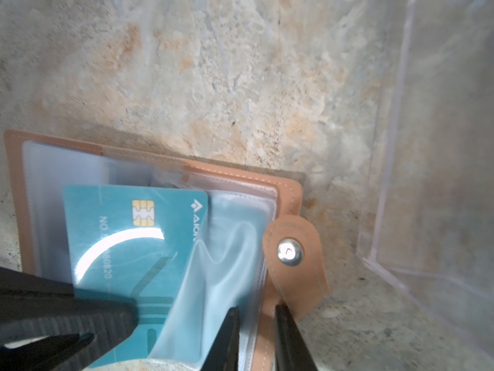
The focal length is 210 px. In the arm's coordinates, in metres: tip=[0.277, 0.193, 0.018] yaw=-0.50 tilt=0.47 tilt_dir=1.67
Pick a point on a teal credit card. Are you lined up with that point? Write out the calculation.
Teal credit card: pixel (132, 227)
Where the gripper would land: (261, 311)
Error right in the picture ~ -0.053 m
Error up in the picture ~ 0.038 m
Picture right, in the arm's axes = (cos(yaw), sin(yaw)) = (cos(-0.50), sin(-0.50)) = (0.878, -0.479)
Picture up, in the arm's axes = (-sin(yaw), cos(yaw)) = (0.479, 0.878)
Move = error right * picture right + error up * picture up = -0.053 * (0.878, -0.479) + 0.038 * (0.479, 0.878) = (-0.028, 0.059) m
Goal = tip + move = (0.277, 0.193) + (-0.028, 0.059) = (0.249, 0.252) m
Length of the move = sqrt((-0.028)**2 + 0.059**2) = 0.065 m
Lined up (within 0.02 m)? 0.065 >= 0.02, so no
